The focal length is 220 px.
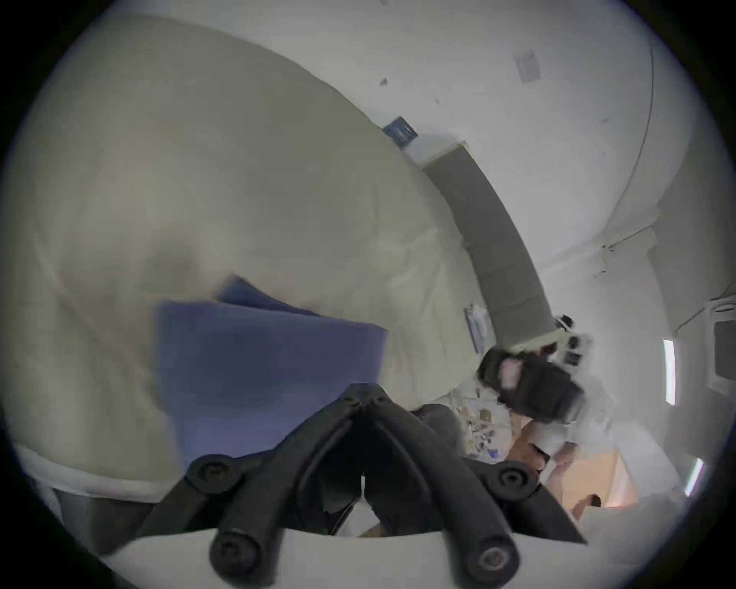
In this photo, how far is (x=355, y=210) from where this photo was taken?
1.259 feet

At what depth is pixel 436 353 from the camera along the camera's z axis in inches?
16.08

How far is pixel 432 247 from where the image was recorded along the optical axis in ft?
1.987

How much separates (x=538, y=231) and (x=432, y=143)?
3.305ft

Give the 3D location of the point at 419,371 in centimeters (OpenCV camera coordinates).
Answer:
(8.8, 13.0, 35.4)

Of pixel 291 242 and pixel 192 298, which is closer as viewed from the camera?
pixel 192 298

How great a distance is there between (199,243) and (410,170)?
3.125ft

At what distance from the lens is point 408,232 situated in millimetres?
519

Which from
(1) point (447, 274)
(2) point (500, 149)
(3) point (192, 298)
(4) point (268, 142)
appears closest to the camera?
(3) point (192, 298)

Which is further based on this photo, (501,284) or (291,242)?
(501,284)

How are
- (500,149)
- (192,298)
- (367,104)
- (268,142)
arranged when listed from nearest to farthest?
(192,298), (268,142), (367,104), (500,149)

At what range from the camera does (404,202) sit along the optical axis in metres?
0.594

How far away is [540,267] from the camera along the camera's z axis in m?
1.257

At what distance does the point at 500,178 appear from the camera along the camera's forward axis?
1362mm

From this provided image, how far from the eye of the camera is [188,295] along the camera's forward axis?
0.146 m

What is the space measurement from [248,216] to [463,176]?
1257 millimetres

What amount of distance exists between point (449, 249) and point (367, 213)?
438 mm

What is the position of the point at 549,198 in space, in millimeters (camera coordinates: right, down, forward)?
(1411, -759, 1192)

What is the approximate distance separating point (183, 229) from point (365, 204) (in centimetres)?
34.1

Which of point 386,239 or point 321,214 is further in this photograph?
point 386,239

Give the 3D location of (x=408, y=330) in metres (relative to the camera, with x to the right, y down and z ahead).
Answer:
(0.068, 0.060, 0.366)

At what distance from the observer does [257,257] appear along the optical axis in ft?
0.693

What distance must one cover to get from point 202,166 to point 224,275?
0.502 feet
